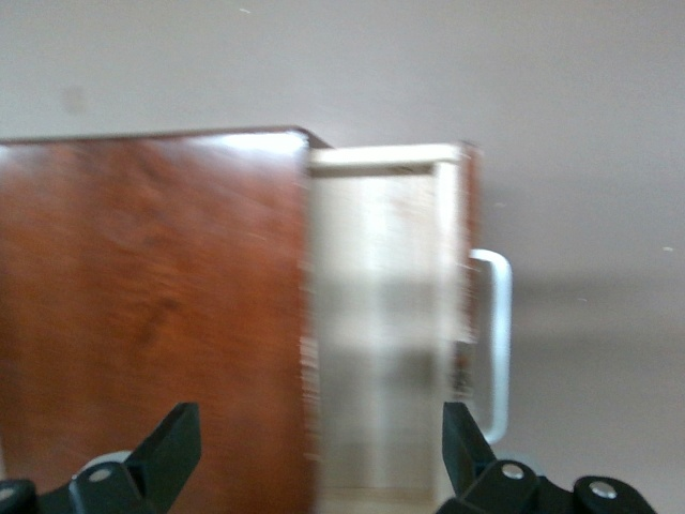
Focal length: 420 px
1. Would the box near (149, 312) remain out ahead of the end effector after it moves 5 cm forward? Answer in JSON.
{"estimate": true}
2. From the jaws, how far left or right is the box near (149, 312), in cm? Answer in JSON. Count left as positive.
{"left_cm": 13.0}
